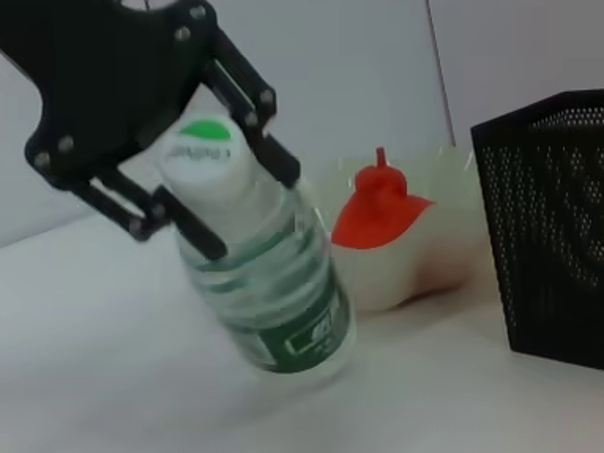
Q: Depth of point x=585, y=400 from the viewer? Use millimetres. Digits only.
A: 400
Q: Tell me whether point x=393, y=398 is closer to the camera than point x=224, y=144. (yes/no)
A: no
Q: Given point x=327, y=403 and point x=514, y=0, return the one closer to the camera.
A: point x=327, y=403
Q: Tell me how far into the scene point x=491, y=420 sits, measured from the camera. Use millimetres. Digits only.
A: 401
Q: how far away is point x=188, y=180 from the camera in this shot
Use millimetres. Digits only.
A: 364
